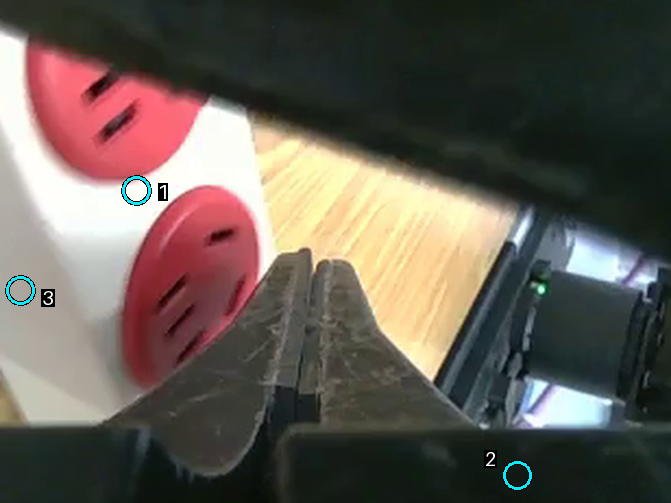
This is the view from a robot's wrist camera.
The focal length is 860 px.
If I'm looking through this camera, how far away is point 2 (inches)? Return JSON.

{"estimate_in": 1.3}

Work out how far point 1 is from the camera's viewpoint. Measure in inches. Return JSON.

{"estimate_in": 4.9}

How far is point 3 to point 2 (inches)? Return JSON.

{"estimate_in": 4.2}

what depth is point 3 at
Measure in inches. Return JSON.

{"estimate_in": 4.9}

